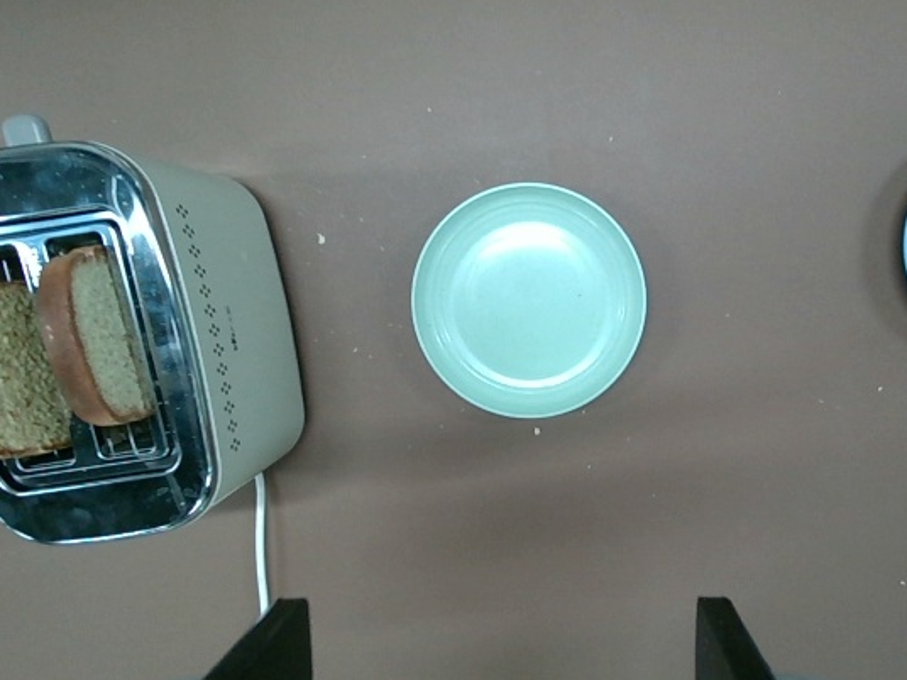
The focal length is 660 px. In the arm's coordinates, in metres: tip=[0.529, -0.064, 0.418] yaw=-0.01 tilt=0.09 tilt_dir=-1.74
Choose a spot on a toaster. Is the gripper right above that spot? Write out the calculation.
Toaster: at (229, 323)
Where the gripper would land: (542, 348)
Error right in the image ≈ -0.216 m
Error up in the image ≈ 0.040 m
Image right, in the arm's axes = (cos(yaw), sin(yaw)) = (cos(-0.01), sin(-0.01)) = (1.000, -0.010)
Image up, in the arm's axes = (-sin(yaw), cos(yaw)) = (0.010, 1.000)
Move = error right * image right + error up * image up = -0.216 * (1.000, -0.010) + 0.040 * (0.010, 1.000) = (-0.216, 0.042) m
New position = tip + move = (0.529, -0.064) + (-0.216, 0.042) = (0.313, -0.022) m
Length of the move = sqrt((-0.216)^2 + 0.042^2) = 0.220 m
Lined up (within 0.02 m)? 0.220 >= 0.02, so no
